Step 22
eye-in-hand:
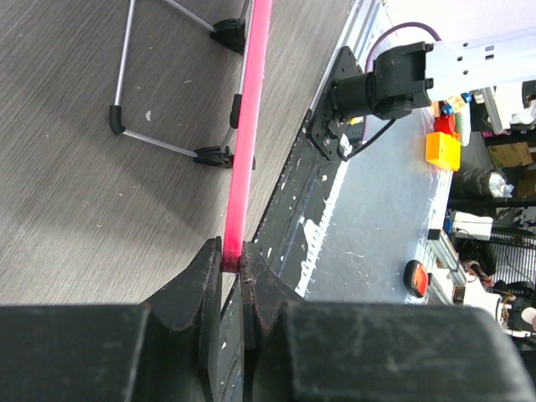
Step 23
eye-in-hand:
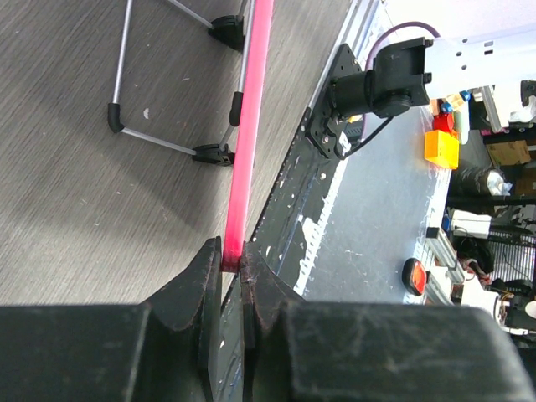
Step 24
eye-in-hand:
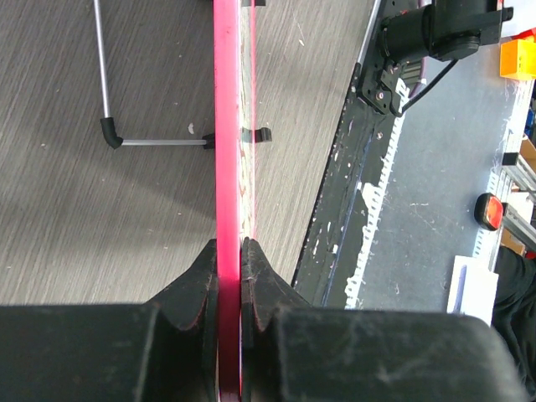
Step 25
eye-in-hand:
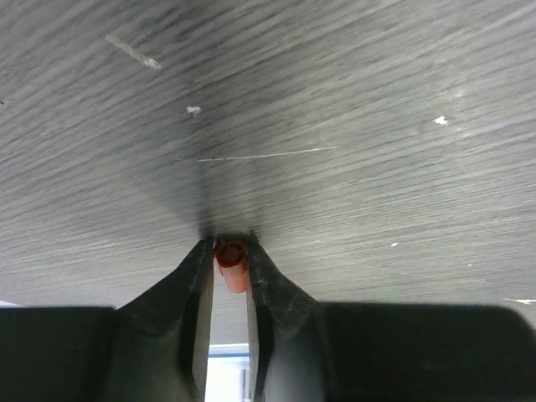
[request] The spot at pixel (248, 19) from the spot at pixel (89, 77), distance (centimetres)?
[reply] Best guess: 3.5cm.
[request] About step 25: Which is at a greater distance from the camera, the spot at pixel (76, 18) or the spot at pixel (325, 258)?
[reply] It would be the spot at pixel (325, 258).
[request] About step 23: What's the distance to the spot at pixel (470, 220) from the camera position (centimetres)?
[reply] Close to 356.8cm.
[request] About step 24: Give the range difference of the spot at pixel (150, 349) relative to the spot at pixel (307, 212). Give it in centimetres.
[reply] Roughly -41.9cm.
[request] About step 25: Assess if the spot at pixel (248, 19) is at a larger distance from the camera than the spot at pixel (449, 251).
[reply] No
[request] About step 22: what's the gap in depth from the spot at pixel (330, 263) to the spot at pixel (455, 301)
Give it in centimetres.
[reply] Roughly 43.0cm farther from the camera.
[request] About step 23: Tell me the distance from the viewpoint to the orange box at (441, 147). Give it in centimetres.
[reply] That's 88.4cm.
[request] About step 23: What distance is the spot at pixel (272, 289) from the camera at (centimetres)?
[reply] The spot at pixel (272, 289) sits about 9.2cm away.
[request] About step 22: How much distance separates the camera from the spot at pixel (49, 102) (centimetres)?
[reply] About 27.6cm.
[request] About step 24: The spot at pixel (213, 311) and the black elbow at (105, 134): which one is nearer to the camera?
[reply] The closer one is the spot at pixel (213, 311).
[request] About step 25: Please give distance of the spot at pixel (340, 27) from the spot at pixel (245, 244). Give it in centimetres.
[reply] roughly 9.0cm
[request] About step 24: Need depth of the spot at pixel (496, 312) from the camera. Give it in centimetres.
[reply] It's about 104.5cm away.
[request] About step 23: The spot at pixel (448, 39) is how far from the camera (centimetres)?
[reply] The spot at pixel (448, 39) sits about 46.8cm away.
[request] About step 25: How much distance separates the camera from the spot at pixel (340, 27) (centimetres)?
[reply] 6.4cm or so.
